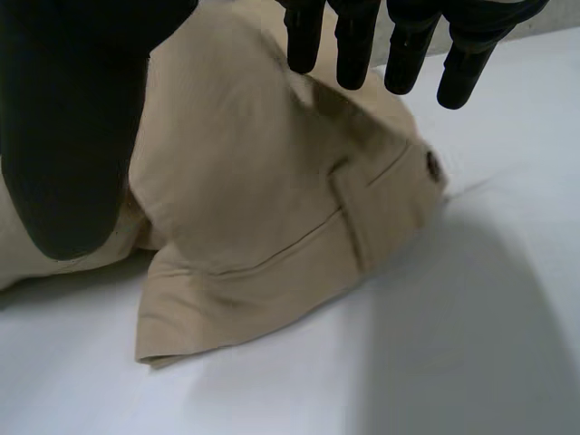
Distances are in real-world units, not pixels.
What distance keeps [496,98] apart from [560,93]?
0.168 ft

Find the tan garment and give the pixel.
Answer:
(263, 198)

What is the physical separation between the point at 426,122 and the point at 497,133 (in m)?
0.068

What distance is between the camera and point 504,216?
0.691 ft

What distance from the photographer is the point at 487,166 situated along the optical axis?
25.2 cm

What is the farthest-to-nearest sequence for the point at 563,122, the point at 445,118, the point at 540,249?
the point at 445,118 > the point at 563,122 > the point at 540,249

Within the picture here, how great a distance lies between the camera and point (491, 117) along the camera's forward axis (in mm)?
314

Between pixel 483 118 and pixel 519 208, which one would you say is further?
pixel 483 118

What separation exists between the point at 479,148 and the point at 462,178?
46 mm

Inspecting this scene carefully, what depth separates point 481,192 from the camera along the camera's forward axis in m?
0.233

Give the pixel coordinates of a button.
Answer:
(434,166)

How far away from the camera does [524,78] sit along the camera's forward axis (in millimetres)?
382

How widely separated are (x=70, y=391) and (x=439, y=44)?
70.2cm

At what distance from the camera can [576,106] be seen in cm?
29.3

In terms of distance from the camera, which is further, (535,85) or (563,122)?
(535,85)

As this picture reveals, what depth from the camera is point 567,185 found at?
213 mm

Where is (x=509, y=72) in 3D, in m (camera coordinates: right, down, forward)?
(0.259, -0.165, 0.410)

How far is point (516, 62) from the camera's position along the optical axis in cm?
44.3

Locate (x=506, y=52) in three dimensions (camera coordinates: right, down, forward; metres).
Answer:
(0.315, -0.233, 0.507)
